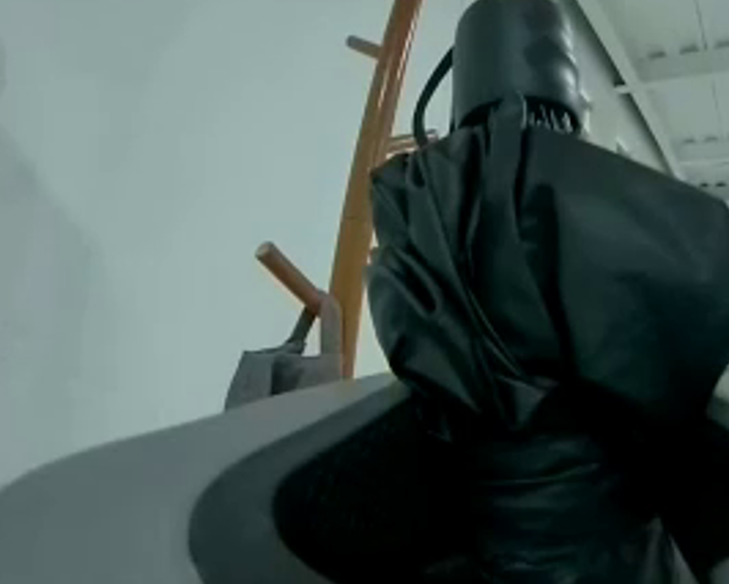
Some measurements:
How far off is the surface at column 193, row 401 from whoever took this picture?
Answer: 31.7 in.
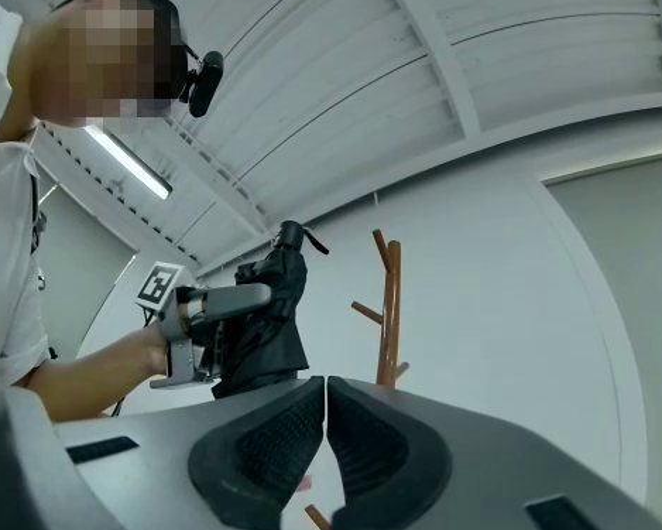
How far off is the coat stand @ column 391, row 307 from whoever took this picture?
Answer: 15.9 in.
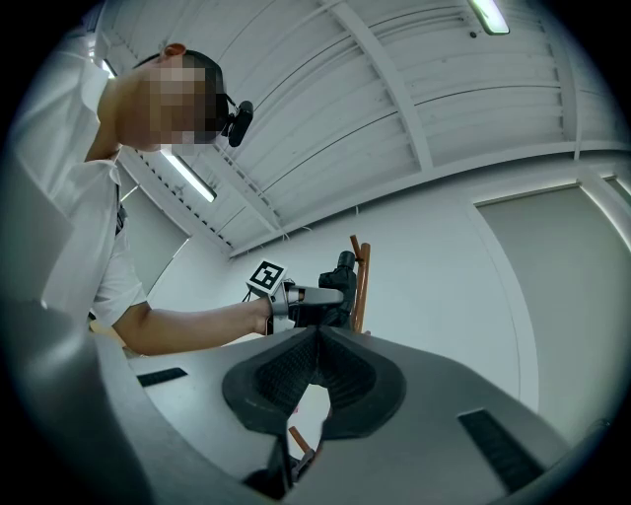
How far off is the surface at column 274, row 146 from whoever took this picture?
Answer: 53.2 in.
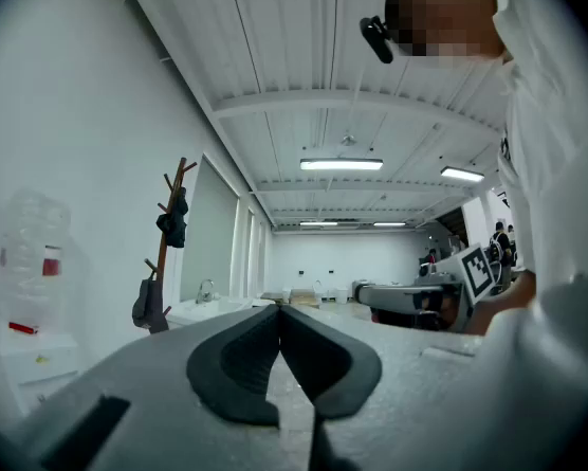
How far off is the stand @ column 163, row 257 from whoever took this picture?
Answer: 22.3 in.
